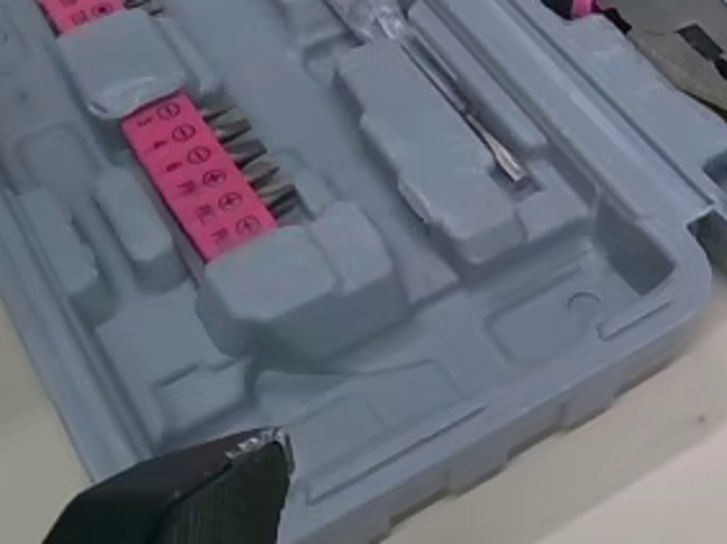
Is the distance from the camera to the spot at pixel (160,535) greater than the distance to the spot at pixel (327,57)? (yes/no)
no
Is the distance from the camera to the spot at pixel (389,39) greater than the distance to the spot at pixel (330,255)? (yes/no)
yes
Is the distance from the camera to the spot at pixel (276,214) greater than the distance to the spot at pixel (214,1)? (yes/no)
no
distance from the spot at pixel (389,39) to the spot at pixel (160,535) (mm)? Reply in plain English.
192 mm or so.
What's the distance from my viewpoint to the spot at pixel (682,522) (mm)? Reply in plain English.
That's 178 mm.
